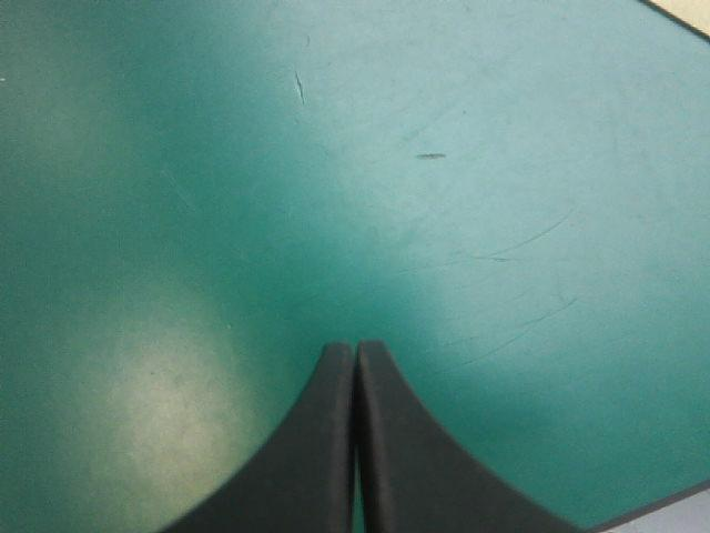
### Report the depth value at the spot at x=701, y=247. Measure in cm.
17.7

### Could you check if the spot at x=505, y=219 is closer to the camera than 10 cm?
no

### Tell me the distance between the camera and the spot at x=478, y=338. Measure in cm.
17.9

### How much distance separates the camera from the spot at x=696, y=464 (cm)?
17.2

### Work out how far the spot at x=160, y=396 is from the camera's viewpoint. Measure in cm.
18.5

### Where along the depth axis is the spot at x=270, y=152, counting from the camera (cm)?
18.9

